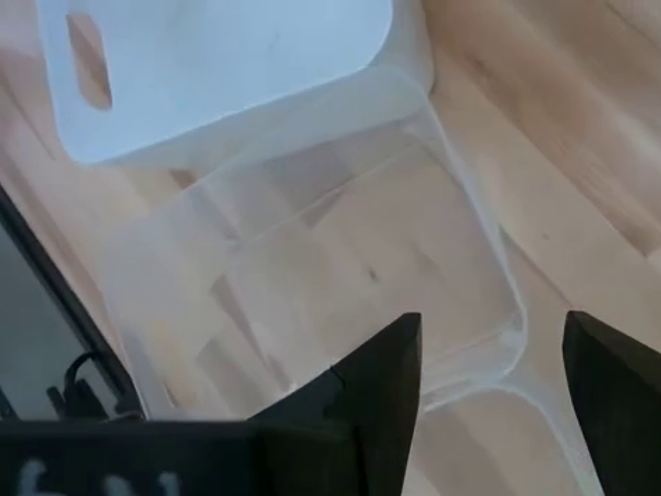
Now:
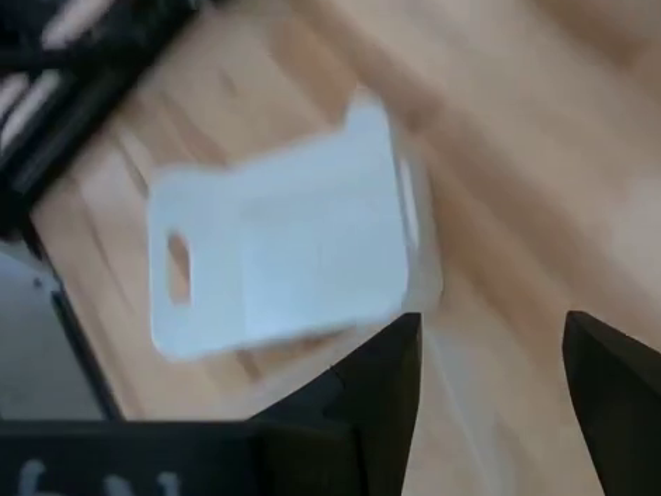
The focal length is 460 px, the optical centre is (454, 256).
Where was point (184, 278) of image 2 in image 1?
[110, 101]
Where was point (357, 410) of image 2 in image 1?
on the gripper
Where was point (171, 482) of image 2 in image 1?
on the gripper
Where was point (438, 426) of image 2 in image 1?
[432, 244]
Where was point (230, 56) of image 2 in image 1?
out of view
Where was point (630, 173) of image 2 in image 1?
out of view
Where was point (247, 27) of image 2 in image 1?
out of view
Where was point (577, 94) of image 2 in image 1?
out of view
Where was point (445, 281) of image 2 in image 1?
[436, 70]
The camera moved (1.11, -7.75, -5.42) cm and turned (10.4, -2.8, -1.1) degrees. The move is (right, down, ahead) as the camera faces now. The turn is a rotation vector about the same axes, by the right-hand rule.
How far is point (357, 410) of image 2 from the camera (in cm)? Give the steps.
Match in image 1: it moves with the camera, so can't triangulate
Depth by eye ≈ 6.3 cm
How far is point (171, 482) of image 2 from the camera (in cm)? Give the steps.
Match in image 1: it moves with the camera, so can't triangulate
Depth by eye ≈ 3.7 cm
